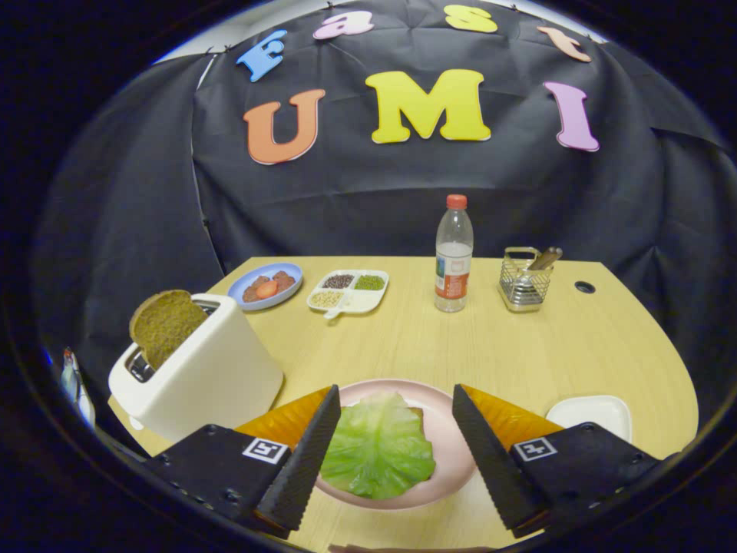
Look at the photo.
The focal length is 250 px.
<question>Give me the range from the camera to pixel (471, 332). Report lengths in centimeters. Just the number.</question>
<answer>38</answer>
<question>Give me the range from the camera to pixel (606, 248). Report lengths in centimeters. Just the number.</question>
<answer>57</answer>
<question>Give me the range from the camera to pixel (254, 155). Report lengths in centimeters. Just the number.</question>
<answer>71</answer>
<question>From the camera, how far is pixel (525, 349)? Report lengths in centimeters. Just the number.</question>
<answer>32</answer>
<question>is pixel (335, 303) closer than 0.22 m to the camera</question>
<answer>No.</answer>
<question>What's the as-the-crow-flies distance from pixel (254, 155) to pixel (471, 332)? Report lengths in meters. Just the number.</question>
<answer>0.91</answer>
